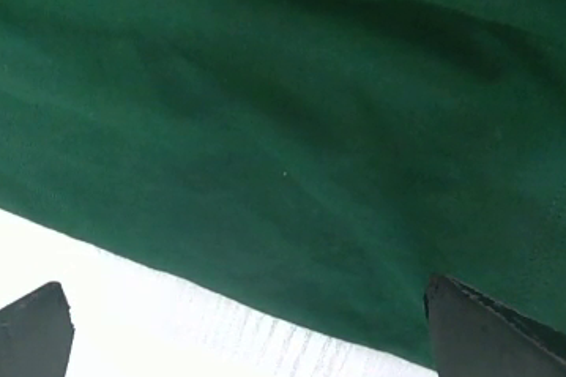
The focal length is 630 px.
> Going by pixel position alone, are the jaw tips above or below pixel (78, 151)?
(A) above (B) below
B
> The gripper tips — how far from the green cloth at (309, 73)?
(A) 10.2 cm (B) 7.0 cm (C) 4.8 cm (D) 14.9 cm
B
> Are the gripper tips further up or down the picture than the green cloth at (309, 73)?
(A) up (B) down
B
